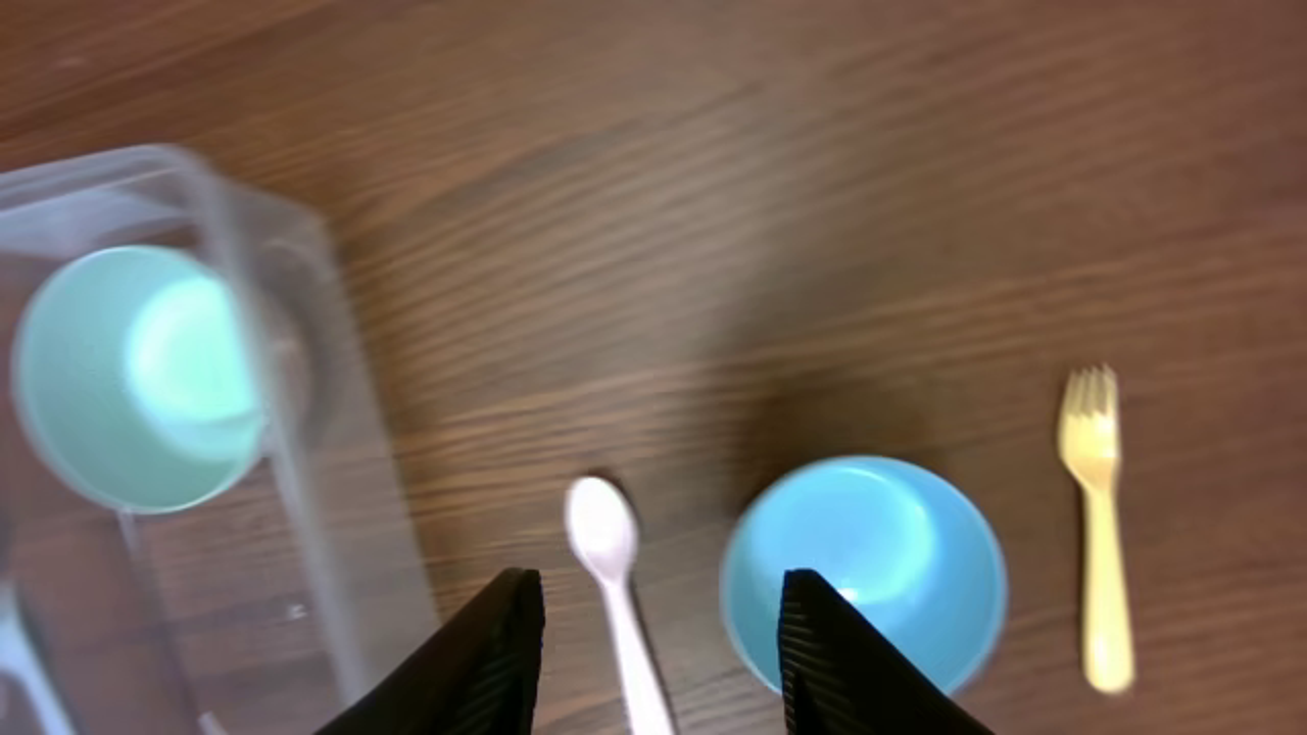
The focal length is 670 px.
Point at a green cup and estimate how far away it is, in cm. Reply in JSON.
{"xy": [143, 419], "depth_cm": 33.2}
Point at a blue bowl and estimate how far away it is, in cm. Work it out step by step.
Location: (864, 519)
Edges: (721, 571), (1005, 577)
Size in pixels = sqrt((1005 - 721)^2 + (577 - 571)^2) = 284 px
Actual size ≈ 12.6 cm
Distance from the camera = focal length * actual size / size in pixels = 670 * 12.6 / 284 = 29.7 cm
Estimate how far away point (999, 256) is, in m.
0.310
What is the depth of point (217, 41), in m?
0.337
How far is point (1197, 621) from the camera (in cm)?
31.9
